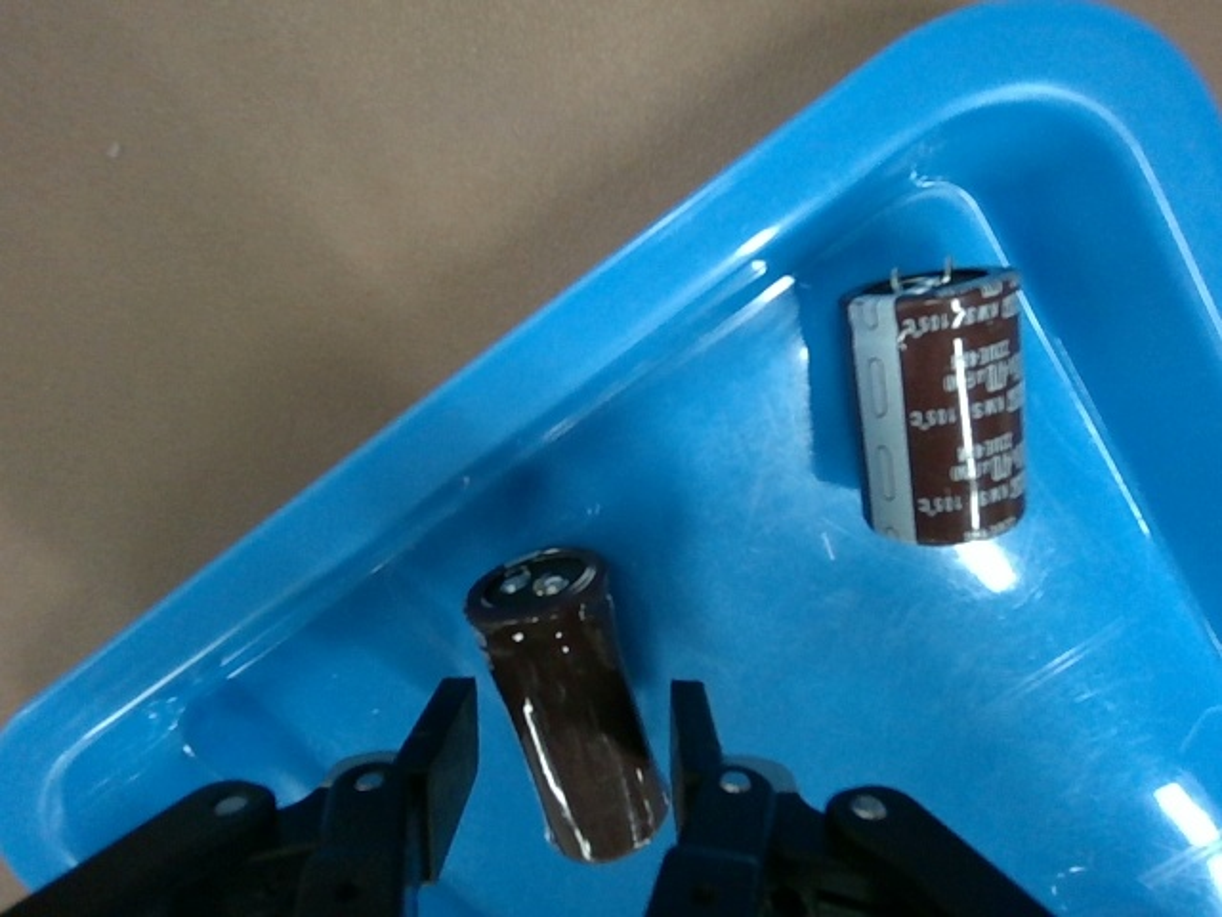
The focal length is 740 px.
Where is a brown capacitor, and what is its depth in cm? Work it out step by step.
Pixel: (573, 726)
Edge pixels: (523, 556), (631, 850)
Span in the image = √((631 − 523)² + (850 − 556)²) = 313 px
Actual span ≈ 6.5 cm
Distance = focal length × actual span ÷ span in the image = 740 × 6.5 ÷ 313 = 15.4 cm
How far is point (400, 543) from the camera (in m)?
0.159
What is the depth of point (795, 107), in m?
0.138
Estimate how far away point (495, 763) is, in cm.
18.2
